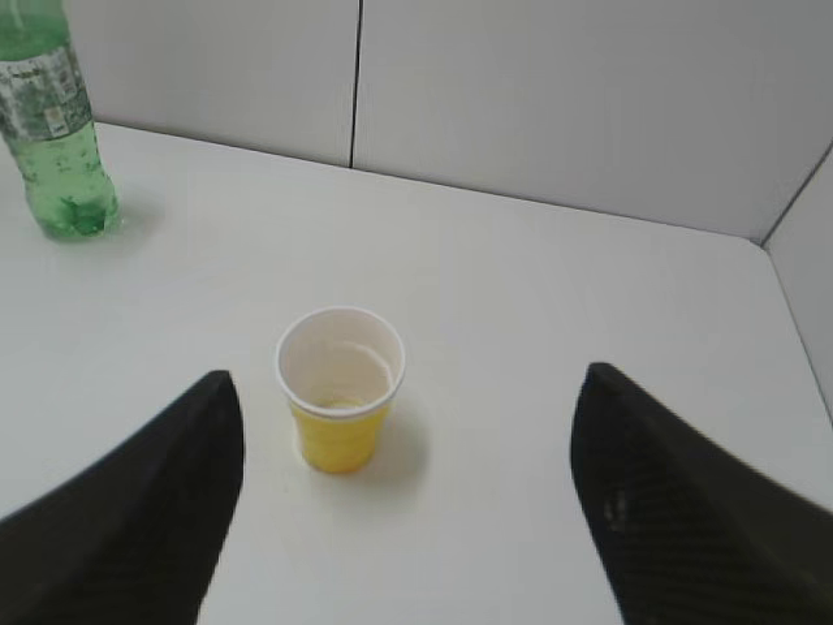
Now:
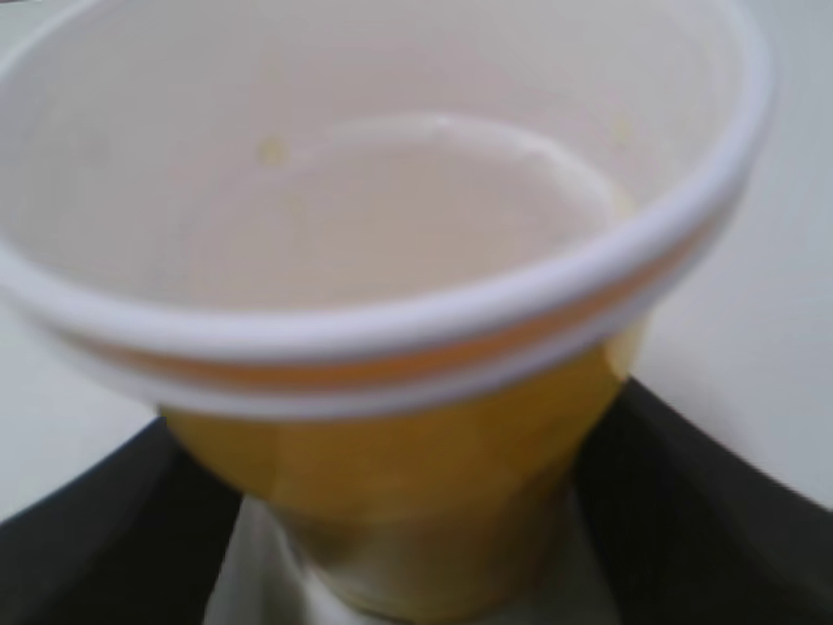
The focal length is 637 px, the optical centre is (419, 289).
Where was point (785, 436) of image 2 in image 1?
[443, 430]
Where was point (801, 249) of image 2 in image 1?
[482, 377]
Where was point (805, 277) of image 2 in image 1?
[477, 387]
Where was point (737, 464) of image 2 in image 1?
on the gripper
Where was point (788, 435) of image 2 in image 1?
[444, 430]
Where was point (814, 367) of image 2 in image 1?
[462, 414]
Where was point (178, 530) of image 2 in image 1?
on the gripper
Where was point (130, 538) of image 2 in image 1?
on the gripper
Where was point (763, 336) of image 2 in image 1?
[454, 402]
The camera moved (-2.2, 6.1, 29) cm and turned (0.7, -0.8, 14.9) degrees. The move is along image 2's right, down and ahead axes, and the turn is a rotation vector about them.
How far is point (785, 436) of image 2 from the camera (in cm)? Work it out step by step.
Match in image 1: (443, 430)
Lens distortion: small
With the camera's turn undone = (443, 430) rotated by (-0.7, 0.8, -14.9) degrees = (488, 426)
Disparity in x = 488 − 785 = -297 px
Pixels from centre = 488 − 419 = 69 px
Depth = (focal length × move right − pixels from centre × move ahead) ÷ disparity = (637 × (-2.2) − 69 × 29) ÷ (-297) = (-1401.4 − 2001) ÷ (-297) = -3402.4 ÷ (-297) = 11.5 cm
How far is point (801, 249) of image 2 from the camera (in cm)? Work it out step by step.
Match in image 1: (482, 377)
Lens distortion: small
With the camera's turn undone = (482, 377) rotated by (-0.7, 0.8, -14.9) degrees = (513, 365)
Disparity in x = 513 − 801 = -288 px
Pixels from centre = 513 − 419 = 94 px
Depth = (focal length × move right − pixels from centre × move ahead) ÷ disparity = (637 × (-2.2) − 94 × 29) ÷ (-288) = (-1401.4 − 2726) ÷ (-288) = -4127.4 ÷ (-288) = 14.3 cm
